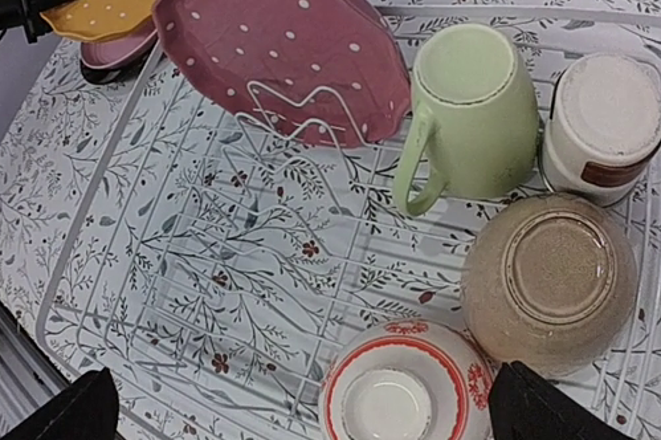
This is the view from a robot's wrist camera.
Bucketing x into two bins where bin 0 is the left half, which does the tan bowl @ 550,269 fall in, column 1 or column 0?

Column 1

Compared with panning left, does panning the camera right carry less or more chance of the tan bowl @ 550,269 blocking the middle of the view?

More

